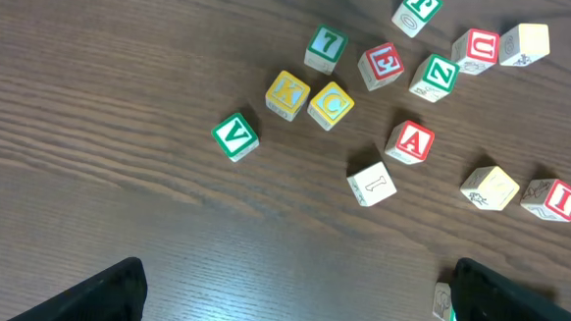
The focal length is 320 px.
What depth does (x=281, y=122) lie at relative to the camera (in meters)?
0.310

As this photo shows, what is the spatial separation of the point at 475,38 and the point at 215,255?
0.317 meters

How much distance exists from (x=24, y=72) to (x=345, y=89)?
30.8 centimetres

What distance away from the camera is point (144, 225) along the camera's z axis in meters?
0.294

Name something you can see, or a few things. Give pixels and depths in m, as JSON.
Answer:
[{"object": "cube", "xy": [409, 142], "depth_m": 0.281}]

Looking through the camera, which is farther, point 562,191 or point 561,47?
point 561,47

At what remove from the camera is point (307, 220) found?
0.300m

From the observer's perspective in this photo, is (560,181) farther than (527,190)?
No

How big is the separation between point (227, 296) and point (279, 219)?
0.084 meters

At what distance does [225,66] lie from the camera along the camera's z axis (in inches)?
12.39

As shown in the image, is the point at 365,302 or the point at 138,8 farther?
the point at 138,8

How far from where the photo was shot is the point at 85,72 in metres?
0.310

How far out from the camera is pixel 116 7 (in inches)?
12.54

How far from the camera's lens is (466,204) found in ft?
1.006

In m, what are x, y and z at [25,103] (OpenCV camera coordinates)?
(-0.244, -0.053, 0.304)

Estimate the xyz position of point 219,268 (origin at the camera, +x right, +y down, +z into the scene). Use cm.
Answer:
(-6.0, 9.9, 29.1)

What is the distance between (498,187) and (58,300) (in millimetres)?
320

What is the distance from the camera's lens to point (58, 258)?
11.33 inches
